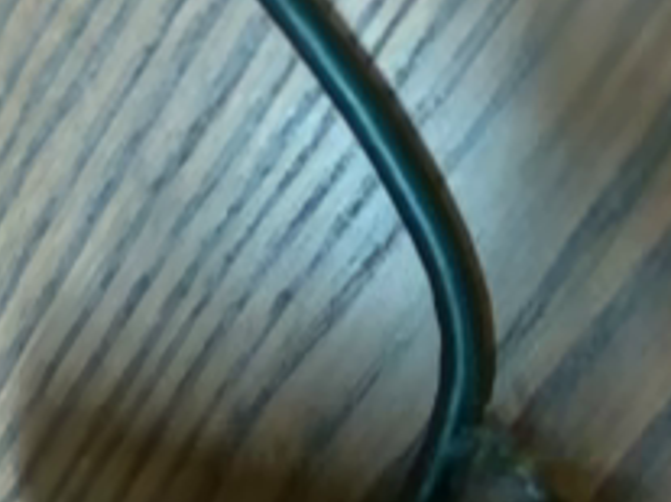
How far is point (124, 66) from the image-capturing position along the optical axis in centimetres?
11.0

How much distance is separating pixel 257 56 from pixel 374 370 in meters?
0.034

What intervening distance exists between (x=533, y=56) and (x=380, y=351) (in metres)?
0.032

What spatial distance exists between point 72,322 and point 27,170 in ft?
0.058

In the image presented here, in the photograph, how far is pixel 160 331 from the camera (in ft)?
0.368

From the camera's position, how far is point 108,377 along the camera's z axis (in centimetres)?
11.4

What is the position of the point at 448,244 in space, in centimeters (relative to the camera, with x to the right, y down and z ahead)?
(1.0, -0.1, 10.3)

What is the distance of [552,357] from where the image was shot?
0.103 meters

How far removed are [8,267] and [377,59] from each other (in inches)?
1.86

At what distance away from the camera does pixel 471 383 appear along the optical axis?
0.104 m

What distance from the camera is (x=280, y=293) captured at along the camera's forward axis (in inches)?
4.28

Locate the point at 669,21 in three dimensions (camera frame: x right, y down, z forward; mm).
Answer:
(30, -21, 97)

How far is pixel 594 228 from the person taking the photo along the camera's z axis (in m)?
0.101

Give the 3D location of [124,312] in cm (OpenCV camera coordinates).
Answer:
(-2.3, 0.7, 11.3)

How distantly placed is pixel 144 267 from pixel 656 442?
0.053 metres

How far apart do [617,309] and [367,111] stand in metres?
0.030

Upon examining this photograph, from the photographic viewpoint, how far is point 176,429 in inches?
4.45

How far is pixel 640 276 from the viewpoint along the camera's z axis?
0.330 feet
